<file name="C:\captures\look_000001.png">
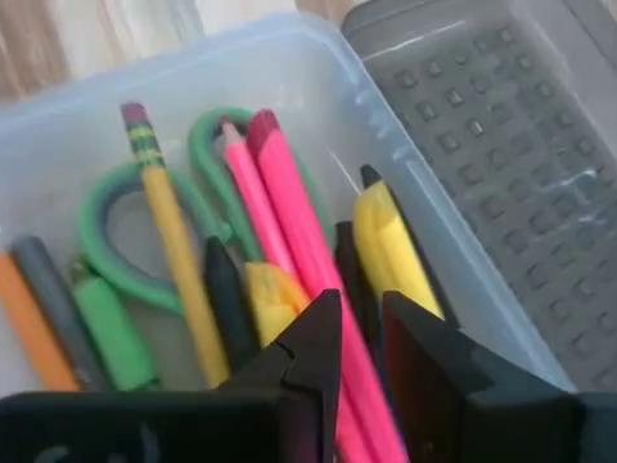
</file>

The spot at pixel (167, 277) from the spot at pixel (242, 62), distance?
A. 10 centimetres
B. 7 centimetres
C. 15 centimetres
B
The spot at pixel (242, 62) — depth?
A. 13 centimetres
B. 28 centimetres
A
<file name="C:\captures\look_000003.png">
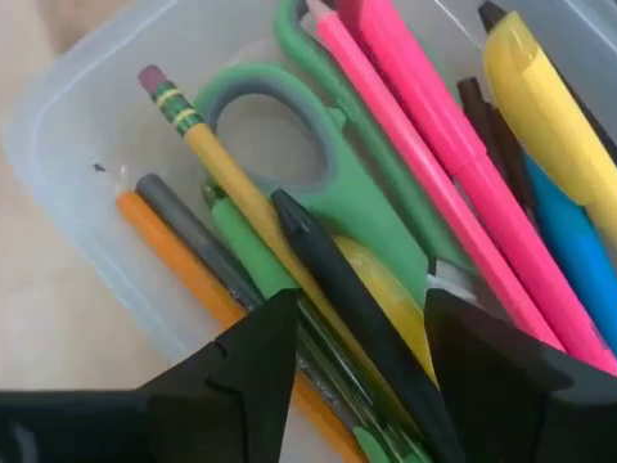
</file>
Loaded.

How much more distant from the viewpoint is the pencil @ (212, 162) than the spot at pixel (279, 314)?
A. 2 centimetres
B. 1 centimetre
A
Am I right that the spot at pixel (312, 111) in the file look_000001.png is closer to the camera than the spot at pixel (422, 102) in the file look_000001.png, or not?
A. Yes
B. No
A
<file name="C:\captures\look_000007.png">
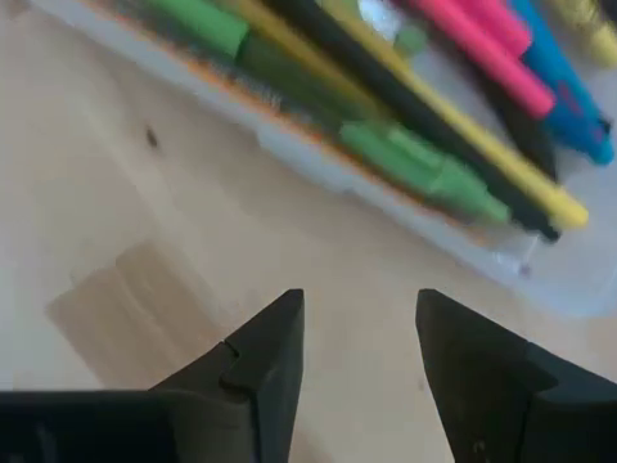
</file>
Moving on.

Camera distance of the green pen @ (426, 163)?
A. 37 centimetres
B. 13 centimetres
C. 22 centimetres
B
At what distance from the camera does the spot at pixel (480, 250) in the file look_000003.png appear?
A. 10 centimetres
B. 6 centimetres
A
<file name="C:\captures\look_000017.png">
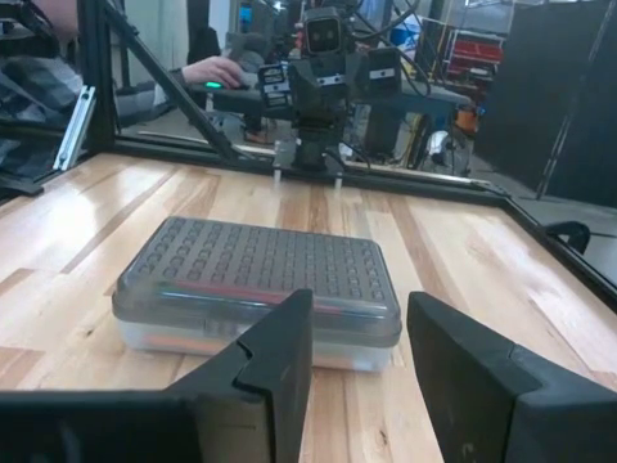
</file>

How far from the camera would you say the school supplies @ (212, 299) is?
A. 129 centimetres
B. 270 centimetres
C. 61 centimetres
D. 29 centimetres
D
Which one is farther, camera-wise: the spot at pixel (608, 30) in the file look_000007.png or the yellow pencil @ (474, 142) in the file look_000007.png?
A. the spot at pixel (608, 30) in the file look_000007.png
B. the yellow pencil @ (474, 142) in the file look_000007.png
A
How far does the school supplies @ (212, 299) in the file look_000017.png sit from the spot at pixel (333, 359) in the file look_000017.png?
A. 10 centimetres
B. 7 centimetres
A
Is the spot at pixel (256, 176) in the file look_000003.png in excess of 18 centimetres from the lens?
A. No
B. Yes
A
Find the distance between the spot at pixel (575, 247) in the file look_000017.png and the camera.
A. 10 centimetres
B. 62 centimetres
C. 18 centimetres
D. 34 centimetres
B
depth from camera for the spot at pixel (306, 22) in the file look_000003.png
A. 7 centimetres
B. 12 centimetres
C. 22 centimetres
B
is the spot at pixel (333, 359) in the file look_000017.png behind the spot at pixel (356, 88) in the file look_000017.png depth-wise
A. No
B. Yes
A
